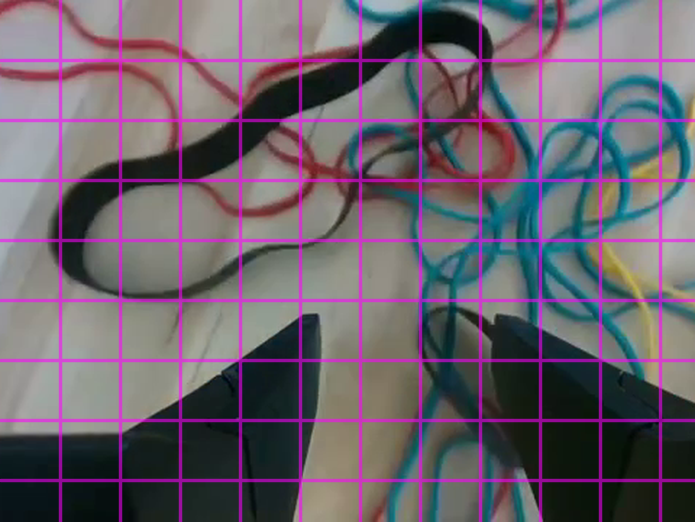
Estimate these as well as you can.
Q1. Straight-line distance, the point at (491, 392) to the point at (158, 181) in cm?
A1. approx. 12.9 centimeters

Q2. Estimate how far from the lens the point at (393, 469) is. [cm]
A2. approx. 14.1 centimeters

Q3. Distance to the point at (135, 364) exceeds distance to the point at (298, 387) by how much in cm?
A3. approx. 7.0 centimeters

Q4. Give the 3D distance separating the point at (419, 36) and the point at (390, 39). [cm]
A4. approx. 1.0 centimeters

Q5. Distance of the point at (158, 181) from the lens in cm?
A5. approx. 16.3 centimeters

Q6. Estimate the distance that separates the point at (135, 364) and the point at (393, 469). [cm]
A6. approx. 8.6 centimeters

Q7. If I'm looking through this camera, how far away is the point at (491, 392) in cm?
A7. approx. 14.4 centimeters

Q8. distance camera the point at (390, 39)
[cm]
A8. approx. 16.2 centimeters

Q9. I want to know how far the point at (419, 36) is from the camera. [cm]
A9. approx. 16.3 centimeters

